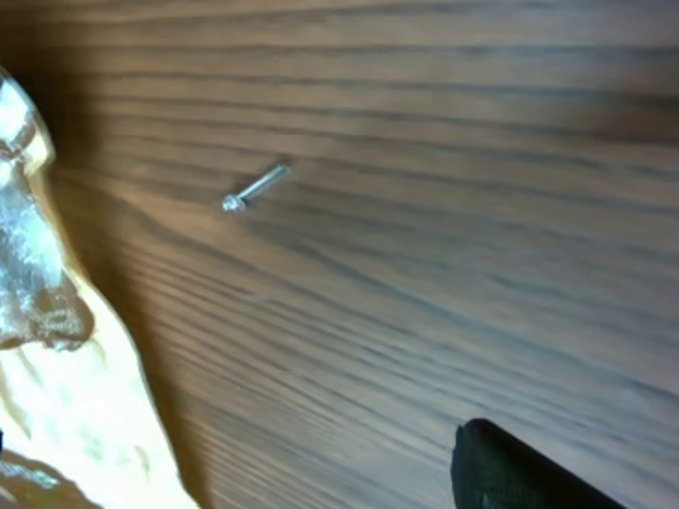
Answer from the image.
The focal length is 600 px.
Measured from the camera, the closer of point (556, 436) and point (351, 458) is point (556, 436).
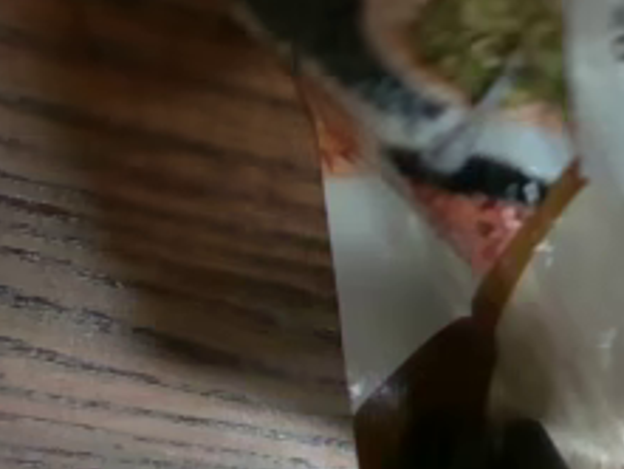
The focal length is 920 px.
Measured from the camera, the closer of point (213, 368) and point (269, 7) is point (269, 7).
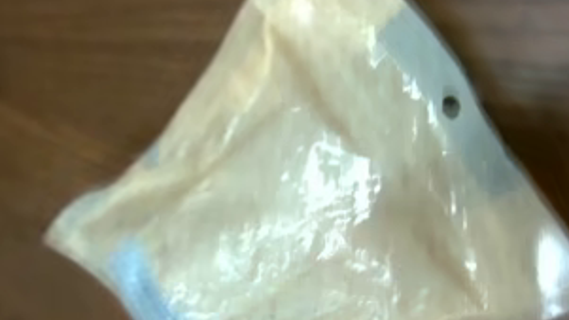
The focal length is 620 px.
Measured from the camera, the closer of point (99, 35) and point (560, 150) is point (560, 150).
